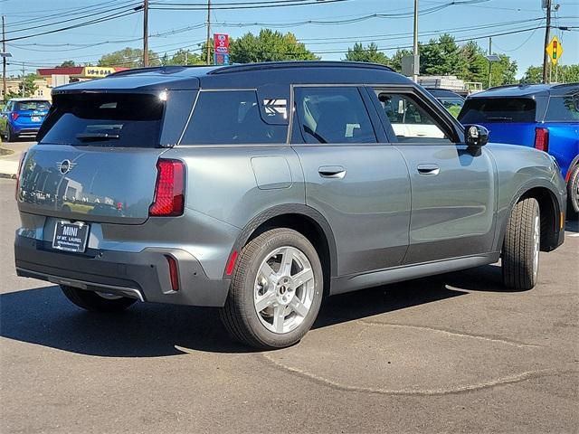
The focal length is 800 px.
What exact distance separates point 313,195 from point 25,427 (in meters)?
2.26

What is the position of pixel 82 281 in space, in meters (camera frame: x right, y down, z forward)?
(-1.27, 0.40, 4.88)

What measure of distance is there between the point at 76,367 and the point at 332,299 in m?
2.47

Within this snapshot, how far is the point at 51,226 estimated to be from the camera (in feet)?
16.7

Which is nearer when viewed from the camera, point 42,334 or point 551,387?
point 551,387

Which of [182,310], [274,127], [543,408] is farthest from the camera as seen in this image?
[182,310]

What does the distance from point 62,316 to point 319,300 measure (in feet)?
6.74

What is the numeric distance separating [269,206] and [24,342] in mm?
1943

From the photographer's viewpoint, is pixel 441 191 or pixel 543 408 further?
pixel 441 191

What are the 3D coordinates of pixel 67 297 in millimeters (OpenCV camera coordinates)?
(-1734, 625, 6207)

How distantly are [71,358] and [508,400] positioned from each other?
2.65 meters

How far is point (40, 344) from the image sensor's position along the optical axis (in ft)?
17.4

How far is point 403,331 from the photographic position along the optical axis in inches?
222

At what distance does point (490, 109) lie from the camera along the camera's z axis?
11.0m

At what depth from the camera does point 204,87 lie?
16.3 ft

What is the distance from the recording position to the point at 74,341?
5.38 meters

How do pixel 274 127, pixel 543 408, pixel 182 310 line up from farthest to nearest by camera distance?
pixel 182 310, pixel 274 127, pixel 543 408

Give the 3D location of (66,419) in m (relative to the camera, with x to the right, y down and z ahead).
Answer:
(-1.12, 1.02, 3.98)

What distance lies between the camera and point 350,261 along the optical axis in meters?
5.48

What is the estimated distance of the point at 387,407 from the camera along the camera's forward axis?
4.17m

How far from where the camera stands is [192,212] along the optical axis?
182 inches

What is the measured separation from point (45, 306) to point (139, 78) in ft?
7.20

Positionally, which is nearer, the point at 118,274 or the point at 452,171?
the point at 118,274
